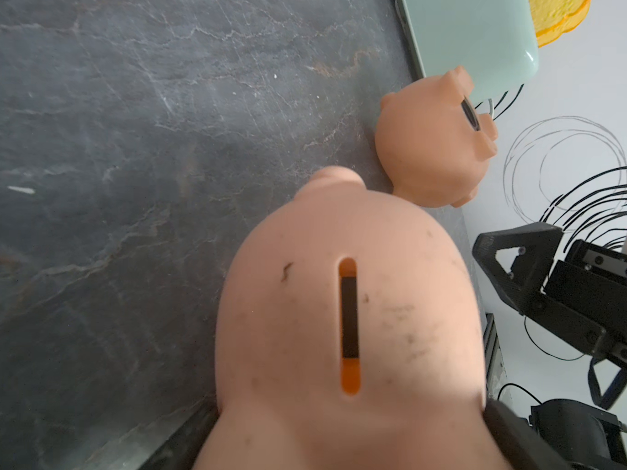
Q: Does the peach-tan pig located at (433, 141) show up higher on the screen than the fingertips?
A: Yes.
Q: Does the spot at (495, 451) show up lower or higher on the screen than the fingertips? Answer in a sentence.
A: The spot at (495, 451) is lower in the photo.
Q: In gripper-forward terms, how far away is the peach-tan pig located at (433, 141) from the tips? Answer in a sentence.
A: Only counting the approach direction, the peach-tan pig located at (433, 141) is forward of the fingertip plane by 8.0 inches.
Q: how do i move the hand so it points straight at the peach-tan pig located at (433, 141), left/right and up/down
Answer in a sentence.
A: To point right at the peach-tan pig located at (433, 141), I need to shift 2.8 inches right and 1.3 inches up.
